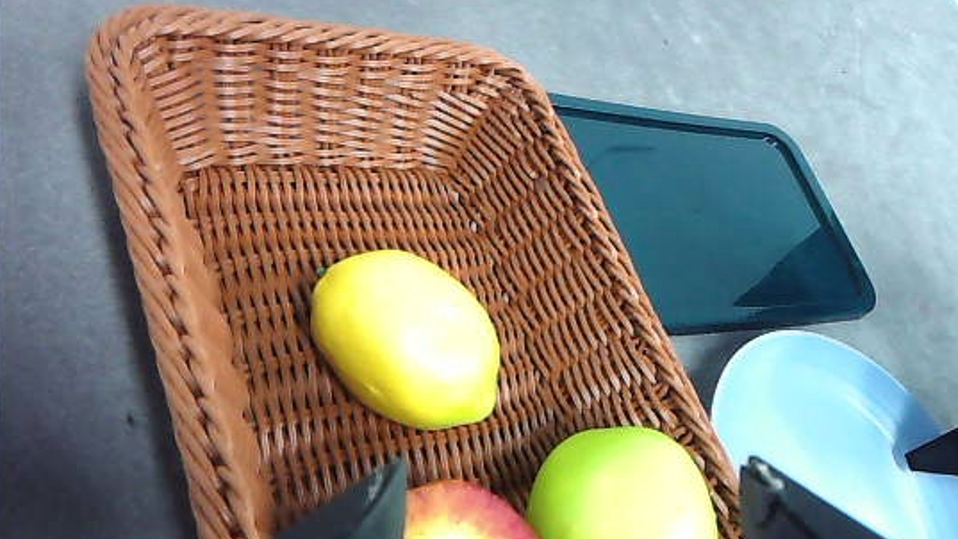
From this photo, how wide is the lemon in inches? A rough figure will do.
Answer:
2 in
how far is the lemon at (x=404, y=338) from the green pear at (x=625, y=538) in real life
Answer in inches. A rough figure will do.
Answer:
4 in
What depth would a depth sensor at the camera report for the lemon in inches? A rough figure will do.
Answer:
11 in
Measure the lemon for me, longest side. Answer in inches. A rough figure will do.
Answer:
3 in
